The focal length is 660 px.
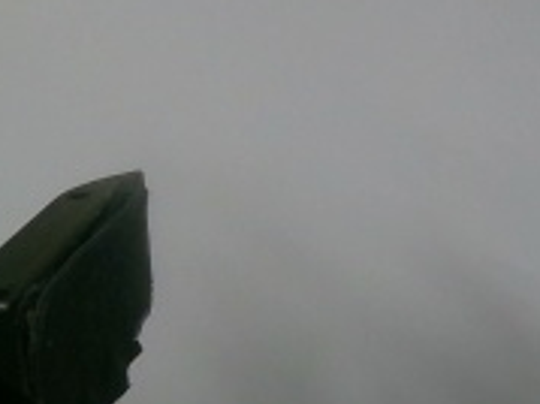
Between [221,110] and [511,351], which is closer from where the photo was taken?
[511,351]

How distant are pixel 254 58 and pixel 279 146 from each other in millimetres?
46

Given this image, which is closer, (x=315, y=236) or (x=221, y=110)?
(x=315, y=236)

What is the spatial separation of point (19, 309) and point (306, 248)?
140mm

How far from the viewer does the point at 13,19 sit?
0.905 feet

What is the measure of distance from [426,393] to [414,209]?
0.060 metres

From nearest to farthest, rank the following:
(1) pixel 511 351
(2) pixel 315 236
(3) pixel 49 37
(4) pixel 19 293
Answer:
(4) pixel 19 293, (1) pixel 511 351, (2) pixel 315 236, (3) pixel 49 37

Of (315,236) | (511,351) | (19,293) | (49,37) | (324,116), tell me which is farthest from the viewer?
(49,37)

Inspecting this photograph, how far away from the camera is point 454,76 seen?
241mm

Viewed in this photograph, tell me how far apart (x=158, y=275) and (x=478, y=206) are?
102 millimetres

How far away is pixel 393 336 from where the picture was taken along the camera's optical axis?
18.3cm

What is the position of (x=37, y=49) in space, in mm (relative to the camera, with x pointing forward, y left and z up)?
(264, 91, 60)

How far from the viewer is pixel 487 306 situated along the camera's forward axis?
0.610 feet

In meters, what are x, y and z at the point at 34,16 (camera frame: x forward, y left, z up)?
(0.276, 0.096, 0.077)

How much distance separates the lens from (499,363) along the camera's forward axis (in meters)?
0.176

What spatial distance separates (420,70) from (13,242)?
0.194m

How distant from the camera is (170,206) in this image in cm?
21.5

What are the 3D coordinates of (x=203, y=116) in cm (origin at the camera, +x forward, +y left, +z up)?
(23.8, 2.3, 3.1)

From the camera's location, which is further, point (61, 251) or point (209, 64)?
point (209, 64)

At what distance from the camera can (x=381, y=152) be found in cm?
22.2

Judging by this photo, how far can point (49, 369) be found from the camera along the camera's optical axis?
0.070 m

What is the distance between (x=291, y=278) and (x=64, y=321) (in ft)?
0.416

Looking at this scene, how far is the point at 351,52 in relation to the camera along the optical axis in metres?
0.251
